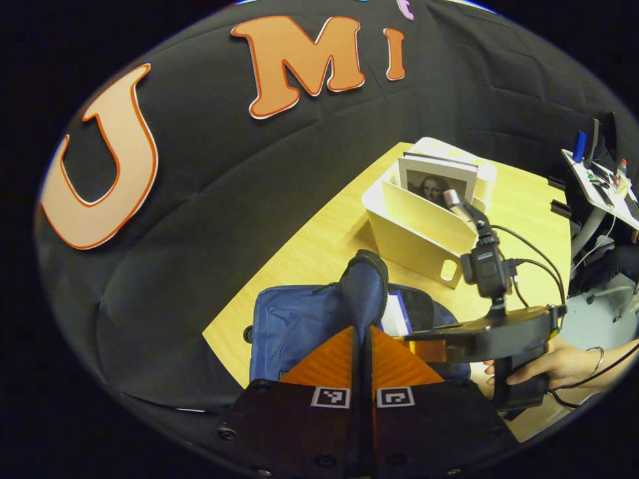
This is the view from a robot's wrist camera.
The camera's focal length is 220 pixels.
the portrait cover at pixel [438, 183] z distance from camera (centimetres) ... 37
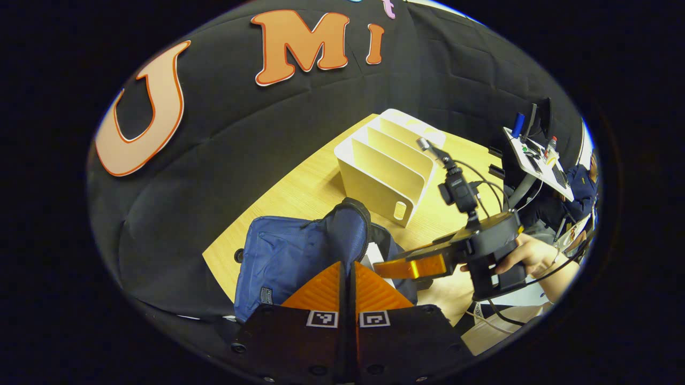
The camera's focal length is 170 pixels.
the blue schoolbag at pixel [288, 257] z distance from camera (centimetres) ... 35
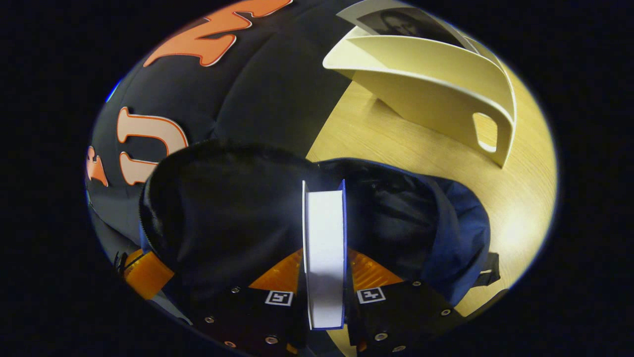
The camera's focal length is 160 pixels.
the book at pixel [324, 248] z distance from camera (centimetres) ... 12
